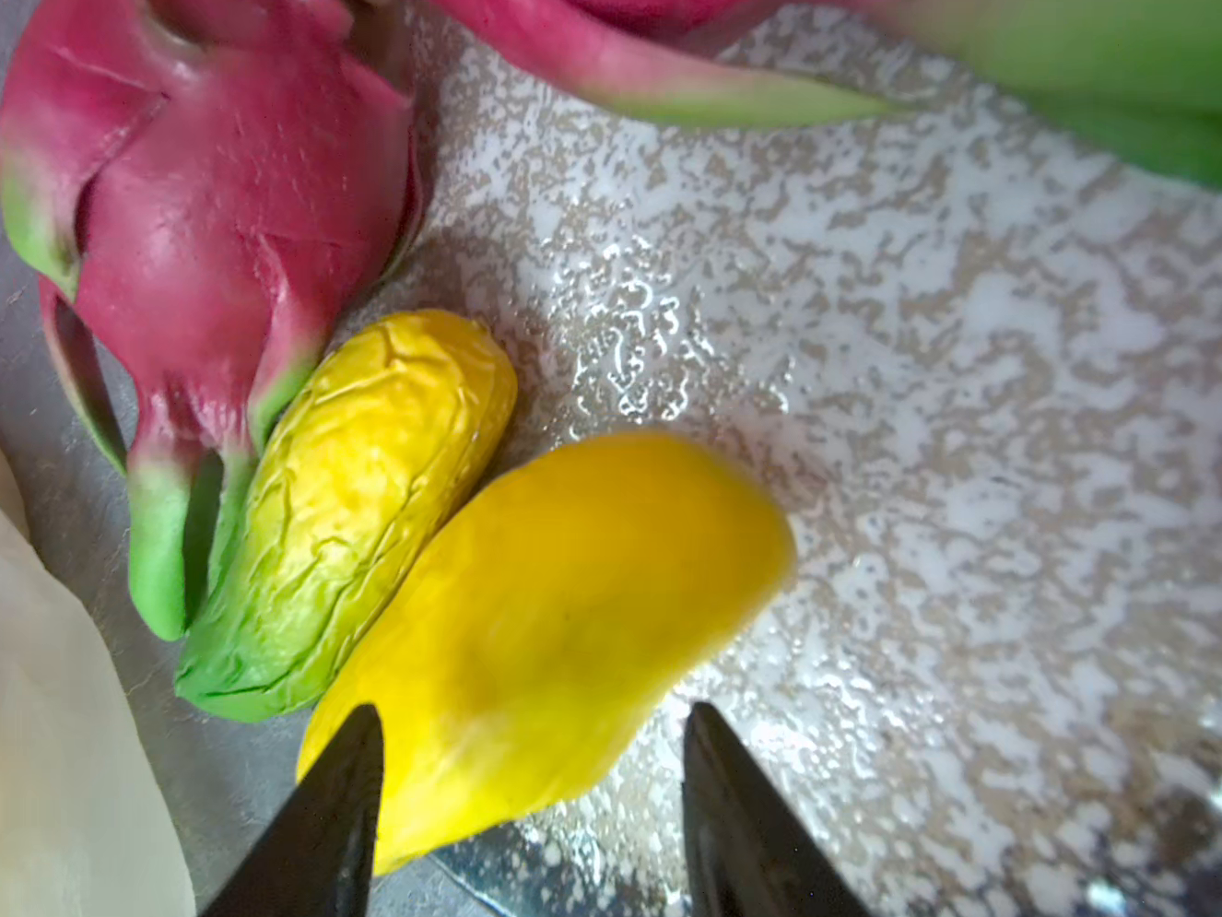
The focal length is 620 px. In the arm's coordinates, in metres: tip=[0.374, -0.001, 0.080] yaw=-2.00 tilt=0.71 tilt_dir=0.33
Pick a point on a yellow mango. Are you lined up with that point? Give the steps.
Yellow mango: pixel (557, 619)
Spot straight below the gripper: (562, 715)
Offset right in the image ≈ -0.001 m
Offset up in the image ≈ 0.015 m
Image right, in the arm's axes = (cos(yaw), sin(yaw)) = (cos(-2.00), sin(-2.00)) = (-0.416, -0.909)
Image up, in the arm's axes = (-sin(yaw), cos(yaw)) = (0.909, -0.416)
Move = offset right × image right + offset up × image up = -0.001 × (-0.416, -0.909) + 0.015 × (0.909, -0.416) = (0.014, -0.005) m
Goal = tip + move = (0.374, -0.001) + (0.014, -0.005) = (0.388, -0.006) m
Length of the move = √(0.014² + (-0.005)²) = 0.015 m
Lined up (within 0.02 m)? 0.015 < 0.02, so yes
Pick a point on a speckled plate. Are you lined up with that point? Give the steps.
Speckled plate: pixel (990, 428)
Spot straight below the gripper: (562, 715)
Offset right in the image ≈ 0.064 m
Offset up in the image ≈ 0.046 m
Image right, in the arm's axes = (cos(yaw), sin(yaw)) = (cos(-2.00), sin(-2.00)) = (-0.416, -0.909)
Image up, in the arm's axes = (-sin(yaw), cos(yaw)) = (0.909, -0.416)
Move = offset right × image right + offset up × image up = 0.064 × (-0.416, -0.909) + 0.046 × (0.909, -0.416) = (0.015, -0.077) m
Goal = tip + move = (0.374, -0.001) + (0.015, -0.077) = (0.389, -0.078) m
Length of the move = √(0.015² + (-0.077)²) = 0.078 m
Lined up (within 0.02 m)? 0.078 ≥ 0.02, so no
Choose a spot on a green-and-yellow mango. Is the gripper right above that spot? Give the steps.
Green-and-yellow mango: pixel (347, 515)
Spot straight below the gripper: (562, 715)
Offset right in the image ≈ -0.055 m
Offset up in the image ≈ 0.027 m
Image right, in the arm's axes = (cos(yaw), sin(yaw)) = (cos(-2.00), sin(-2.00)) = (-0.416, -0.909)
Image up, in the arm's axes = (-sin(yaw), cos(yaw)) = (0.909, -0.416)
Move = offset right × image right + offset up × image up = -0.055 × (-0.416, -0.909) + 0.027 × (0.909, -0.416) = (0.047, 0.039) m
Goal = tip + move = (0.374, -0.001) + (0.047, 0.039) = (0.421, 0.038) m
Length of the move = √(0.047² + 0.039²) = 0.061 m
Lined up (within 0.02 m)? 0.061 ≥ 0.02, so no
